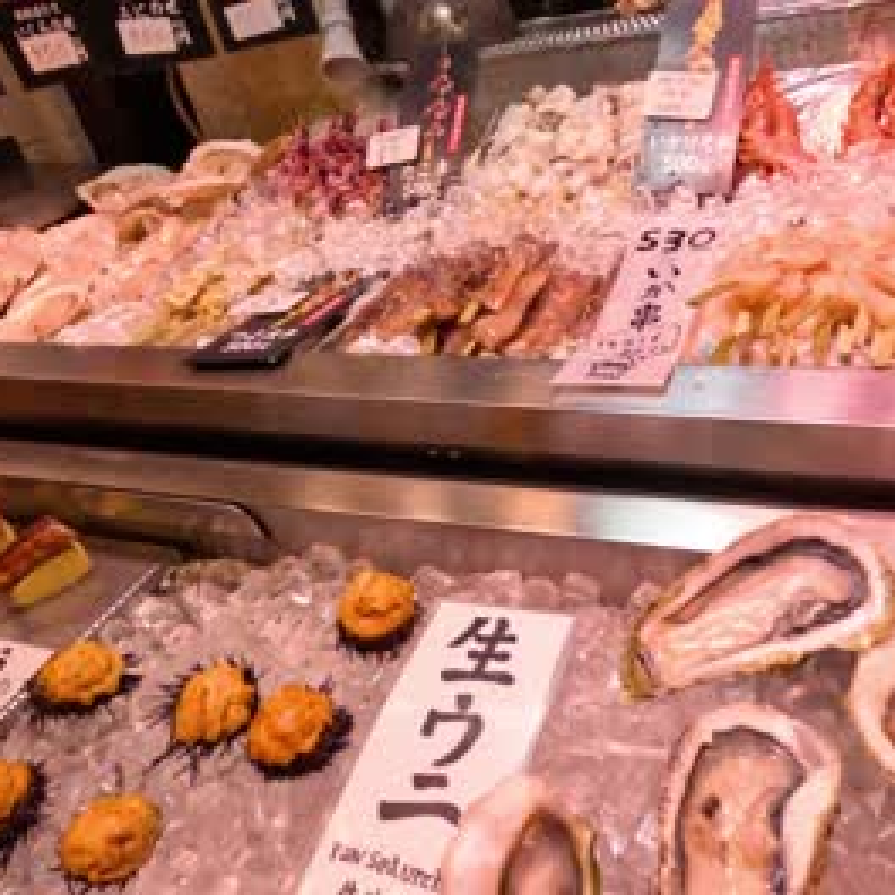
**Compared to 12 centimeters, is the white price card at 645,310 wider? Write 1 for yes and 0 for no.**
0

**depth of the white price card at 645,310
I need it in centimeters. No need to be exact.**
Maybe 73 centimeters.

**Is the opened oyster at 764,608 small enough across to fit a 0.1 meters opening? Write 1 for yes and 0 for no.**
1

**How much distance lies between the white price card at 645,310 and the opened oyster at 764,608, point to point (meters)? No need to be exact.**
Best guess: 0.25 meters.

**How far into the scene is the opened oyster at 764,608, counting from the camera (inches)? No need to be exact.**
22 inches, roughly.

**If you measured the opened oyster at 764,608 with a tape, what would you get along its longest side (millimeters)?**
Estimated 137 millimeters.

